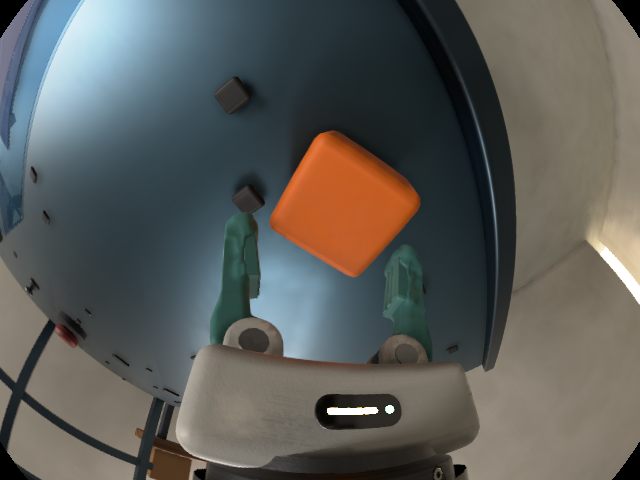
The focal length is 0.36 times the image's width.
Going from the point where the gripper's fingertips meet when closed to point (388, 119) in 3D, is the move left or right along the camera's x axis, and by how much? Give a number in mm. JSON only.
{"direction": "right", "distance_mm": 36}

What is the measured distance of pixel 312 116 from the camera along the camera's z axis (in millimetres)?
116

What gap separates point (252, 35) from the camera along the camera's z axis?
86 millimetres

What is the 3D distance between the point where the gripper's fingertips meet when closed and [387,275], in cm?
3.8

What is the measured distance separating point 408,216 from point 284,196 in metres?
0.059

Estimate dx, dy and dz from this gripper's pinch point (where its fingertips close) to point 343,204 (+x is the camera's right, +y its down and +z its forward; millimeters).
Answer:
(7, -18, -22)

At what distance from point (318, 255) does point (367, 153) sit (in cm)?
5.7

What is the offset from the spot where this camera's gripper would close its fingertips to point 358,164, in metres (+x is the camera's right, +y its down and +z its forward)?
(0.013, -0.034, -0.031)

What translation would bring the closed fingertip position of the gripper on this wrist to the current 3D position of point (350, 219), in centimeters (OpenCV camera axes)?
(1.1, -1.2, -1.9)

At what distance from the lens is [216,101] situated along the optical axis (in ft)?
0.352

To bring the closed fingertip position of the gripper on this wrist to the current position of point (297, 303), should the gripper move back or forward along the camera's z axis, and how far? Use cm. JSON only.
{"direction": "forward", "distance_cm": 8.3}

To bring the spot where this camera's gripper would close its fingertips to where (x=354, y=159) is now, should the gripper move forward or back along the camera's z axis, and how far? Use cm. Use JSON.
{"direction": "back", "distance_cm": 3.2}

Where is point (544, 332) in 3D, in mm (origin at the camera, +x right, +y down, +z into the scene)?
(1815, 748, 1087)

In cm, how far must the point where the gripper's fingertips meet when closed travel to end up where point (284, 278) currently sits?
7.8

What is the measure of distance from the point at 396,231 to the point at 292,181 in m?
0.054

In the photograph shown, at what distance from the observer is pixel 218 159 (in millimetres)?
129

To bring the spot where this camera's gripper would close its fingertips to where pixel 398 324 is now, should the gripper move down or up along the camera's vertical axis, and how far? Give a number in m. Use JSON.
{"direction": "down", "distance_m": 0.033}

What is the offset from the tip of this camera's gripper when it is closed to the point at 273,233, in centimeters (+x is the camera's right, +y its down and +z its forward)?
(-3.7, -0.7, 3.8)

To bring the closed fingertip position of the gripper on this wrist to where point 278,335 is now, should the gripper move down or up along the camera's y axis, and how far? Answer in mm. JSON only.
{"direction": "down", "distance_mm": 26}

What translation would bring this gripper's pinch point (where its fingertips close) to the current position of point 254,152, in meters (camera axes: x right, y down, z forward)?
(-0.043, -0.056, 0.004)
